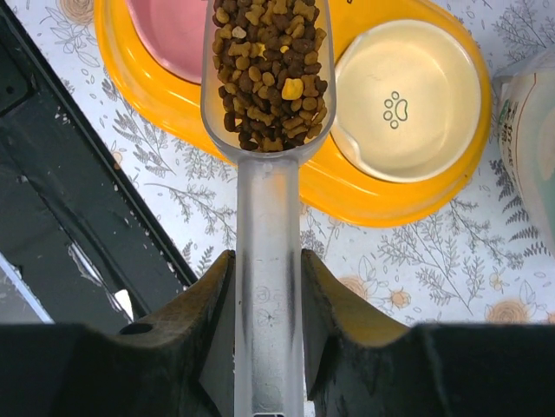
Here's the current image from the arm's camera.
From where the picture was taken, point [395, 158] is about 0.330 meters away.
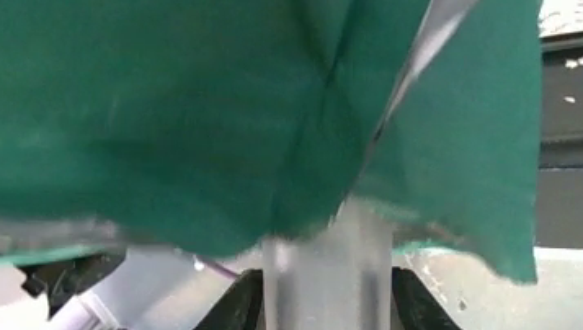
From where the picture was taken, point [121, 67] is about 0.076 meters away.
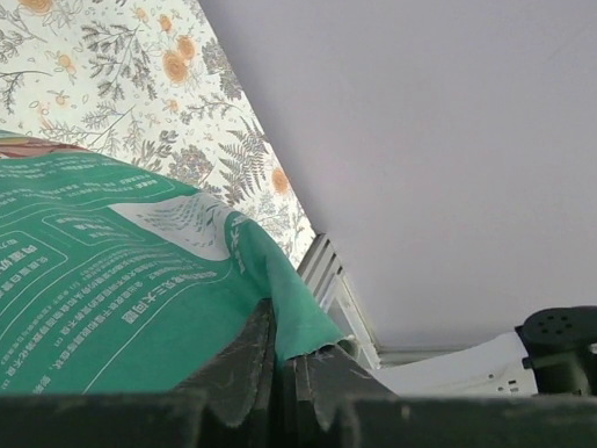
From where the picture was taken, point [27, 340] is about 0.154 meters away.
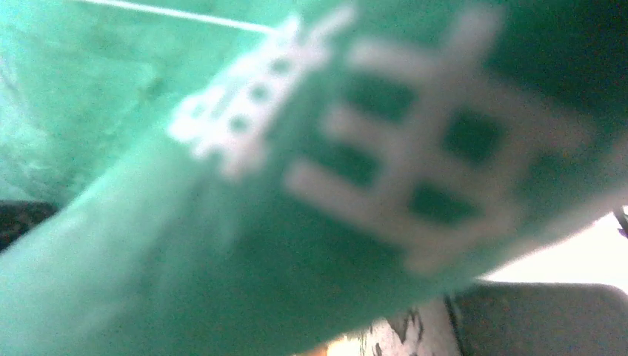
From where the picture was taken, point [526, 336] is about 0.030 meters away.
